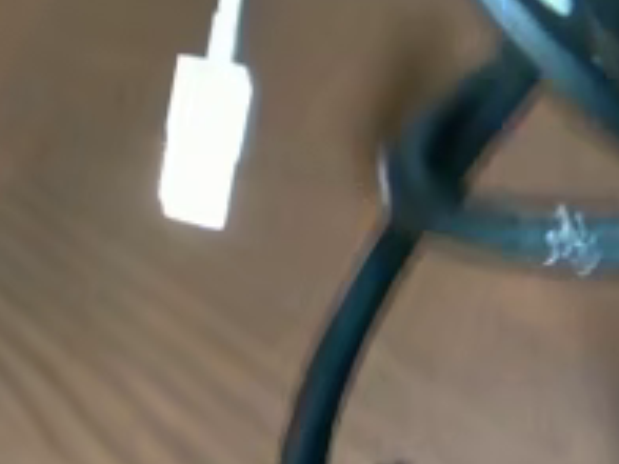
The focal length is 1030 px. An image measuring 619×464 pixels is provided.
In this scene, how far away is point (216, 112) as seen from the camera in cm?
24.3

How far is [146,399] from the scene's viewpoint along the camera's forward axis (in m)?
0.222

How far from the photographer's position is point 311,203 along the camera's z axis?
0.221 metres

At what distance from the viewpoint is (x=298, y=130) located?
0.230 m

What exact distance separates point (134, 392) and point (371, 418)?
57 mm

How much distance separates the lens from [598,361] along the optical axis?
18.3cm

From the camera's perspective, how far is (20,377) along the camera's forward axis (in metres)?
0.242

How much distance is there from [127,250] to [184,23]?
0.202ft

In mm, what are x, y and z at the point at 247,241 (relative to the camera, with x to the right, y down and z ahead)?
(-14, 2, 225)

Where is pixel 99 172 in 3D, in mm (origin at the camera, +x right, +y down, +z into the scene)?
(-53, -15, 255)

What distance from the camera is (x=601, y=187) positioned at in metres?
0.194

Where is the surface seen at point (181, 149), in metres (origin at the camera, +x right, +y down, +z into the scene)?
(-0.031, -0.020, 0.243)

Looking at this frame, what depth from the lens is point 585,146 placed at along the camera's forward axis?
0.650 feet

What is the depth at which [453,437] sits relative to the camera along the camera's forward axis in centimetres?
18.9
